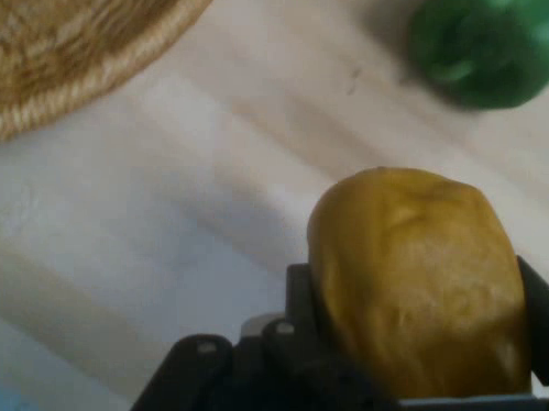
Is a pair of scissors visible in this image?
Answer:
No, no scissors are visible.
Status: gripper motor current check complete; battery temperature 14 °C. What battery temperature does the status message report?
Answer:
14 °C
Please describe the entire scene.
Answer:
A black gripper at the lower edge of the view is positioned around a rounded, yellow-brown object with a smooth, slightly dented surface. Beneath it is a light wood-grained surface, with the edge of a woven basket at the upper left and a glossy green object at the upper right.
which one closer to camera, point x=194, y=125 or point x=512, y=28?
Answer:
point x=512, y=28
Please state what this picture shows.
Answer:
The picture shows a rounded yellow-brown object at a black gripper, above a pale wooden surface with part of a woven basket and a shiny green object nearby.
